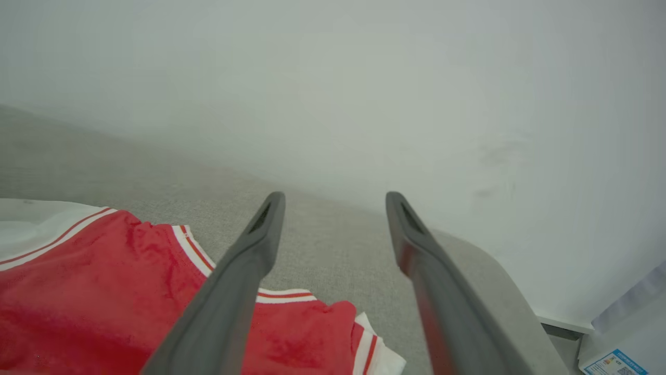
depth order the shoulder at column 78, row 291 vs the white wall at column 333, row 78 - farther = the white wall
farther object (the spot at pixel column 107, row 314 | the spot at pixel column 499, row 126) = the spot at pixel column 499, row 126
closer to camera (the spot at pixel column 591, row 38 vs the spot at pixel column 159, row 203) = the spot at pixel column 159, row 203
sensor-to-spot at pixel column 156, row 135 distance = 57.9cm
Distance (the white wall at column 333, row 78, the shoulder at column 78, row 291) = 46.1cm
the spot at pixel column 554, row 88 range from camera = 45.1cm
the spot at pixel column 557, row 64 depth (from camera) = 43.4cm
